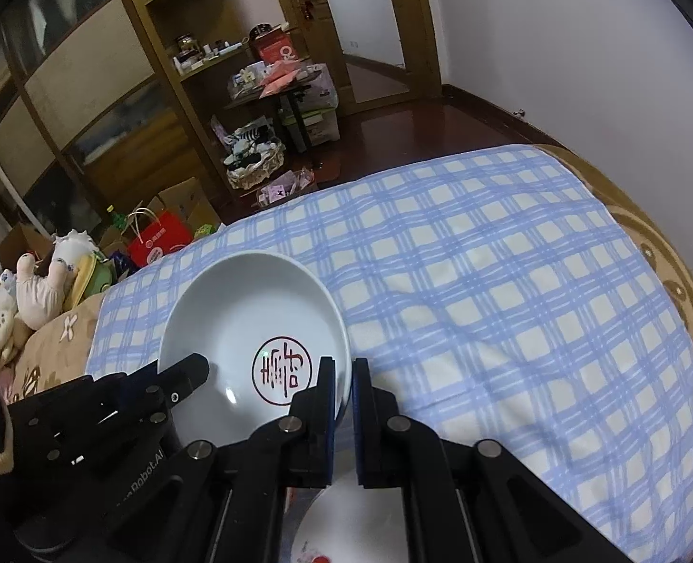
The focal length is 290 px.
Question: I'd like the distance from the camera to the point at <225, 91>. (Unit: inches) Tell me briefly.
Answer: Around 43.7 inches.

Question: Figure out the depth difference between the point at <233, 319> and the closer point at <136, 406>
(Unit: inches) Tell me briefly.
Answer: Estimated 2.8 inches.

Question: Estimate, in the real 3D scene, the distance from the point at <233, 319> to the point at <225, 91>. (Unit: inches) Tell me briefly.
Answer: Just about 56.1 inches.

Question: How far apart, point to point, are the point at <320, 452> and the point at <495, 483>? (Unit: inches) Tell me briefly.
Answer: Somewhere around 1.8 inches.

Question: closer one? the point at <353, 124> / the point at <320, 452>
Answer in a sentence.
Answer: The point at <320, 452> sits closer.

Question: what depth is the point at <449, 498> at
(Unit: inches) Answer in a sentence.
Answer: Its depth is about 1.8 inches.

